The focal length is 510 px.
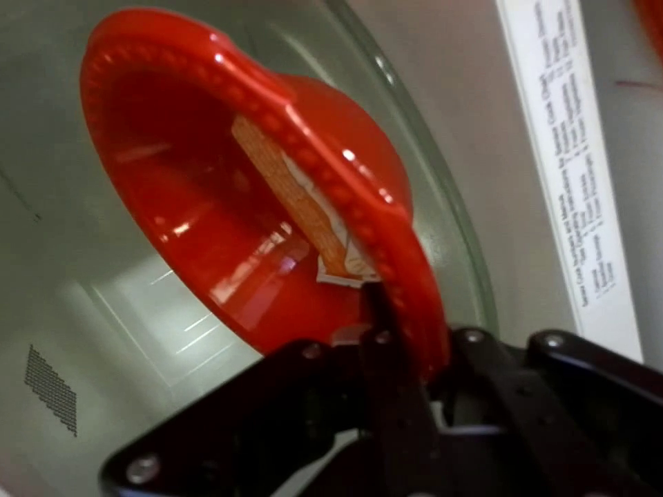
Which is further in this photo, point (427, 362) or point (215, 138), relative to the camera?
point (215, 138)

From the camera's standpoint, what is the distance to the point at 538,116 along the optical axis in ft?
0.58

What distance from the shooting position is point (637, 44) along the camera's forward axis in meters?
0.19

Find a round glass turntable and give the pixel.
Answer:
(439,204)

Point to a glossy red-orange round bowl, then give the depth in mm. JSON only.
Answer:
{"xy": [187, 208], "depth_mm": 215}

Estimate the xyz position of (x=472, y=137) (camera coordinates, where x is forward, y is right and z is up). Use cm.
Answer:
(19.5, 5.3, 4.2)

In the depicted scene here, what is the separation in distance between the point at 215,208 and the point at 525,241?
13.1 cm

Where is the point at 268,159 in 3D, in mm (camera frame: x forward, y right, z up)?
(195, -25, 34)

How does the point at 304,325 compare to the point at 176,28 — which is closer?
the point at 176,28

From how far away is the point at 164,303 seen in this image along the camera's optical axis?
0.59 metres

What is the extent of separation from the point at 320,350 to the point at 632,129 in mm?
169

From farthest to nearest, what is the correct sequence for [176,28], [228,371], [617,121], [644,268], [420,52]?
[228,371] → [644,268] → [617,121] → [420,52] → [176,28]

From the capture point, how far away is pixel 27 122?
0.47m

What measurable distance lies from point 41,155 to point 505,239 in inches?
17.87

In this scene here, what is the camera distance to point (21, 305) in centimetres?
36.4

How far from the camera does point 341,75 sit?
23.4 centimetres

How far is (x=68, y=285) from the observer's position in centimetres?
48.2

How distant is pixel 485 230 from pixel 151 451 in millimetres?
172

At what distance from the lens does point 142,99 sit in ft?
0.55
